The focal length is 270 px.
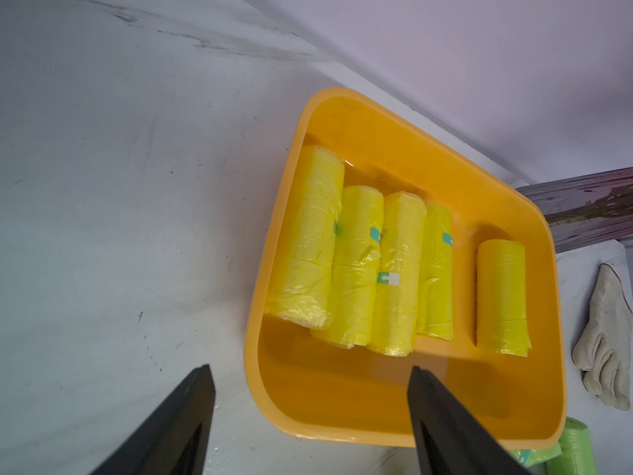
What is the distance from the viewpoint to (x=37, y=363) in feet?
0.552

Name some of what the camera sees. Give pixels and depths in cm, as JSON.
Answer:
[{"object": "single roll", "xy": [500, 295], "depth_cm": 31.1}]

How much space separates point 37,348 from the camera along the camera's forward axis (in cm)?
16.9

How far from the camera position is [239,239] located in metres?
0.233

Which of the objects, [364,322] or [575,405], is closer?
[364,322]

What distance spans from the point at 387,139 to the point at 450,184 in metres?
0.102

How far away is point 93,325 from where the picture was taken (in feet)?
0.599

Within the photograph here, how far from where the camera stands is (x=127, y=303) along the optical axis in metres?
0.192

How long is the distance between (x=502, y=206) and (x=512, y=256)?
59 mm

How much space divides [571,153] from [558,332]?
0.320 meters

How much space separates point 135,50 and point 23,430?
0.262 meters

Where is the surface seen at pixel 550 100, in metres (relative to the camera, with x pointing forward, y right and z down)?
(0.359, 0.326, -0.178)

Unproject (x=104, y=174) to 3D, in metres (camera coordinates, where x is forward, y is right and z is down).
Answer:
(0.201, -0.157, -0.044)

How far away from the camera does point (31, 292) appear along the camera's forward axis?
0.568 ft

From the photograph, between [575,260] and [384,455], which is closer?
[384,455]

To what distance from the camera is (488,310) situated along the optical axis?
315 mm

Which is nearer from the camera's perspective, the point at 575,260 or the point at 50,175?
the point at 50,175

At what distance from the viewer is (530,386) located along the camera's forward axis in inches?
11.78
